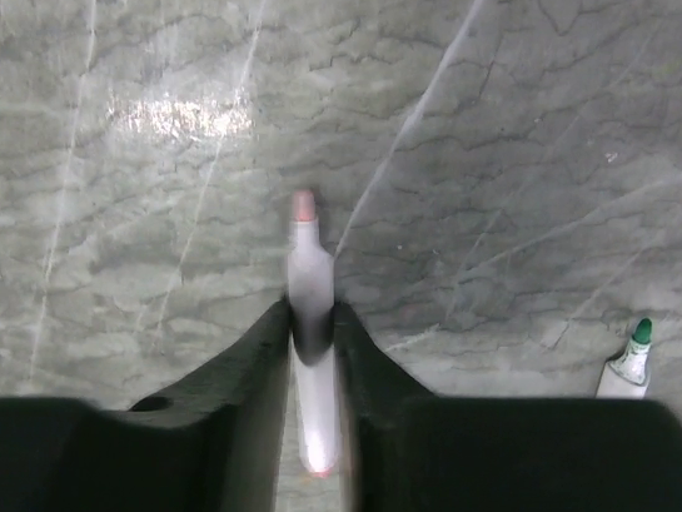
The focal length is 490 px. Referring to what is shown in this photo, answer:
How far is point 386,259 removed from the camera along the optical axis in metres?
0.139

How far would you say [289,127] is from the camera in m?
0.119

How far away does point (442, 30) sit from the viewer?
4.18 inches

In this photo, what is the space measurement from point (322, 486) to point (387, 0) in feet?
0.586

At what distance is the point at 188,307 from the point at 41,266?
44 mm

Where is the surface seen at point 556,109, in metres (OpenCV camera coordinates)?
(0.050, -0.034, 0.115)

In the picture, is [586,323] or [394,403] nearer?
[394,403]

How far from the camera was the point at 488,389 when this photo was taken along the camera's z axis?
16.8cm

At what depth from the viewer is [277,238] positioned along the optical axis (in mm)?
136

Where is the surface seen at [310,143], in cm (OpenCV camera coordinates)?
(-0.7, -2.8, 12.1)

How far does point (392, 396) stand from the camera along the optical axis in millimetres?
79

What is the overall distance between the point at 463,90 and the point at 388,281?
0.056 meters

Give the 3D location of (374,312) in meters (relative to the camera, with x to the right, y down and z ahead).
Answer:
(0.010, 0.017, 0.150)

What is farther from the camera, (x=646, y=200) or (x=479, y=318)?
(x=479, y=318)

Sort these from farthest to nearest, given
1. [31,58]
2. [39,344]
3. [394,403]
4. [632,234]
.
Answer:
[39,344] > [632,234] > [31,58] > [394,403]

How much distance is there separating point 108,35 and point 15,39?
2.2 centimetres

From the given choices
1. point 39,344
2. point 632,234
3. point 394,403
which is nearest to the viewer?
point 394,403

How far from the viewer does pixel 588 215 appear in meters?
0.130

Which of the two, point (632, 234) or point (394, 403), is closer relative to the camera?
point (394, 403)

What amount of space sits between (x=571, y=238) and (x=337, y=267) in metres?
0.064

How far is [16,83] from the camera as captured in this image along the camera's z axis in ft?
0.372

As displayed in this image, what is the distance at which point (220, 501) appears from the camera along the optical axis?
65 mm

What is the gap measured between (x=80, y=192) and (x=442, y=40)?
0.324 ft
